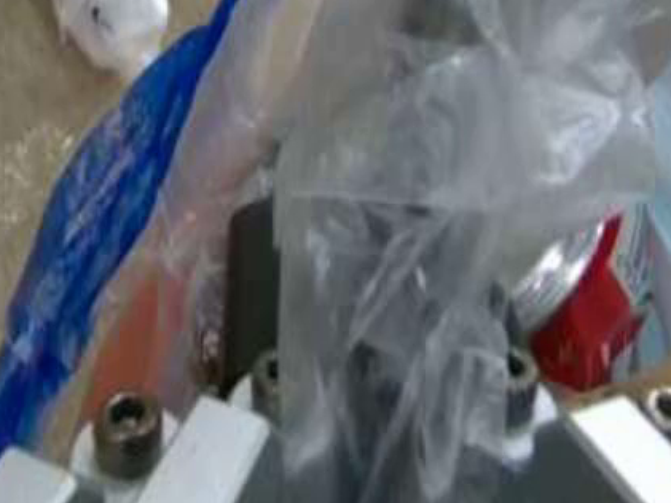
i need the depth for the crushed red can seen at <590, 320>
(in inches)
Approximately 5.5in.
How much distance separates the camera from pixel <37, 144>? (in inches)
Around 18.7in.
How distant is pixel <66, 19> from pixel <144, 15>? (in inches)
2.2in
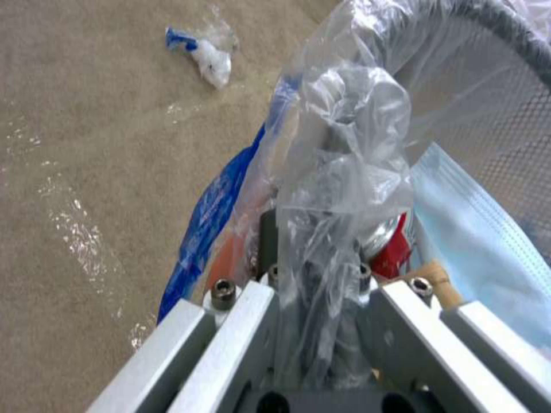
i need the depth for pixel <103, 52>
(in inches)
Approximately 23.5in.
How much distance separates the camera from pixel <18, 297>? (in inches)
Around 13.3in.
How distant is pixel <124, 298> from pixel <55, 226>? (in inches)
5.0in
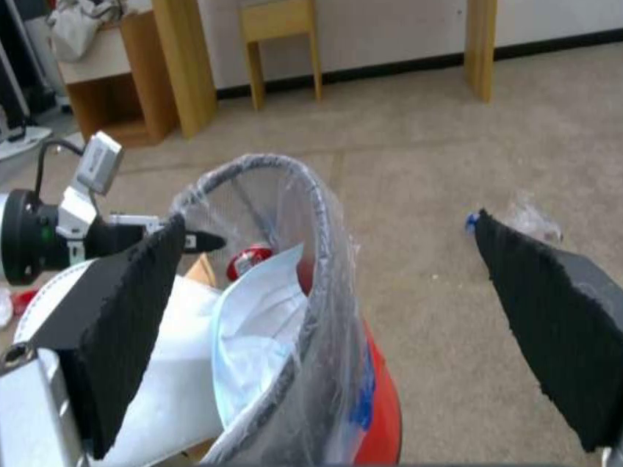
i need the depth for pixel <39, 72>
(in inches)
Approximately 102.1in.
How much distance separates the camera from the bin seen at <317, 210>? (in inches)
Around 10.5in.
How distant is pixel <270, 291> from pixel <267, 451>? (in inches)
4.7in
